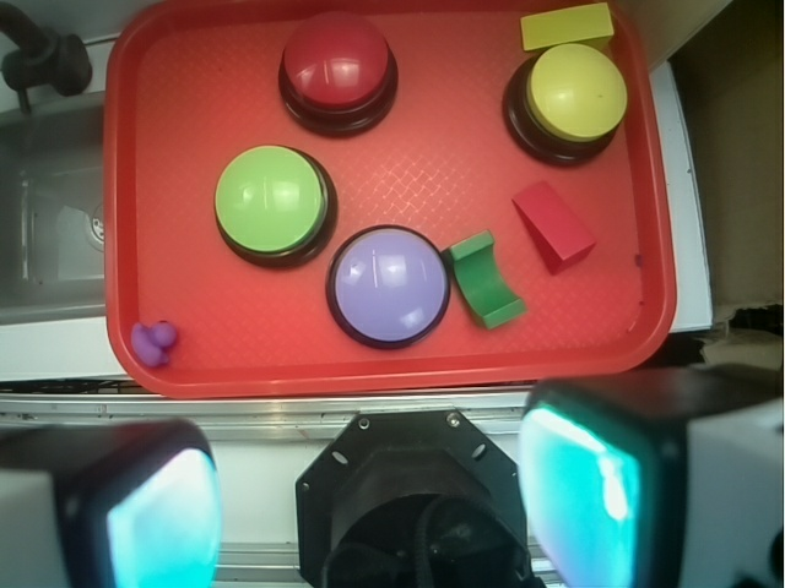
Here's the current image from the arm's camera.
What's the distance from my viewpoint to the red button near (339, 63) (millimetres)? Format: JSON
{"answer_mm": 273}
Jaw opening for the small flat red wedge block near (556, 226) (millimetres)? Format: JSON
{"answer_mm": 35}
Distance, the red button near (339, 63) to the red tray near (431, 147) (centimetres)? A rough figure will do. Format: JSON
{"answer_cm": 9}
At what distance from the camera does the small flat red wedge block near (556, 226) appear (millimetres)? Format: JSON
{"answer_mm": 289}
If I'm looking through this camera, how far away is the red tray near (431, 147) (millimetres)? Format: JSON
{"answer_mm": 306}
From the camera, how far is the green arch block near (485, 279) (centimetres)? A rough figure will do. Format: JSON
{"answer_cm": 29}
